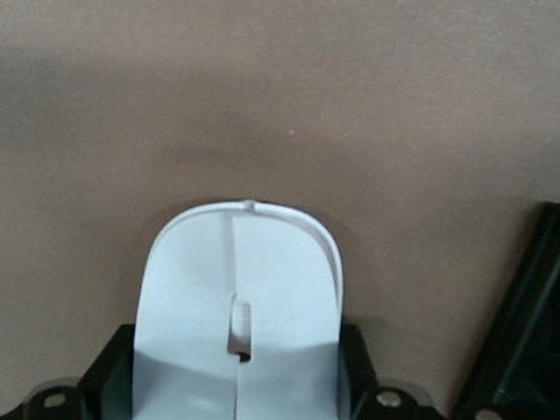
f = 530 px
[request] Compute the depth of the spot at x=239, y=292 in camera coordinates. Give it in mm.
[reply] 139
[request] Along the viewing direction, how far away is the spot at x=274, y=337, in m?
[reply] 0.140
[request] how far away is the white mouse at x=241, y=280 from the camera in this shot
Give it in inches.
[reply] 5.4
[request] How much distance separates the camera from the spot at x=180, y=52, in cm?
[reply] 13.4
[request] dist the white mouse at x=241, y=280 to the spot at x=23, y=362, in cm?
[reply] 7.3
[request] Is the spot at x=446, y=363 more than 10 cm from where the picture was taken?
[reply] yes
